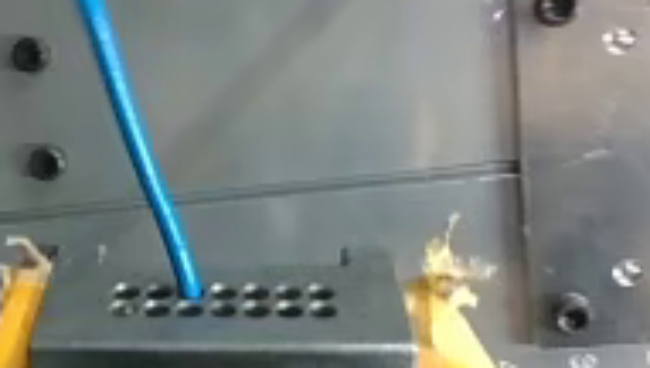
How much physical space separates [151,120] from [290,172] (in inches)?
1.64

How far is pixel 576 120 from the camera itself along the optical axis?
27.4 cm

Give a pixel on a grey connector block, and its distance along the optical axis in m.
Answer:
(216, 356), 0.110 m

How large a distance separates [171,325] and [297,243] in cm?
17.4

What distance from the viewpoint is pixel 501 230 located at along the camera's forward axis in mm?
283

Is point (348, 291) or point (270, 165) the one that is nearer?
point (348, 291)

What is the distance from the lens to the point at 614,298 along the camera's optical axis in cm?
28.2

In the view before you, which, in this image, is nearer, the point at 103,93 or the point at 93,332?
the point at 93,332

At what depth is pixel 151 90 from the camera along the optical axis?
11.11 inches

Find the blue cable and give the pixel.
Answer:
(103,49)

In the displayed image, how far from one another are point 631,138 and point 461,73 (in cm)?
4.6

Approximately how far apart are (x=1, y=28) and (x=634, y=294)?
0.614 feet

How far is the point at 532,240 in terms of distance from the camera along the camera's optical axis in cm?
28.1

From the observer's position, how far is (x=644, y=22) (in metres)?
0.268

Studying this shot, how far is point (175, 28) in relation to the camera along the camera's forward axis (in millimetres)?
279

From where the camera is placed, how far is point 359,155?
282 millimetres

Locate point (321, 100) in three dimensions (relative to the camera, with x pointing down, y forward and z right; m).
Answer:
(-0.023, 0.280, -0.001)

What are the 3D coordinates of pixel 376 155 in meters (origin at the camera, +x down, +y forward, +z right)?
(-0.008, 0.282, 0.014)

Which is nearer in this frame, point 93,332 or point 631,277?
point 93,332

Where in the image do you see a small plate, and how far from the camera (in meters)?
(624, 151), 0.274 meters
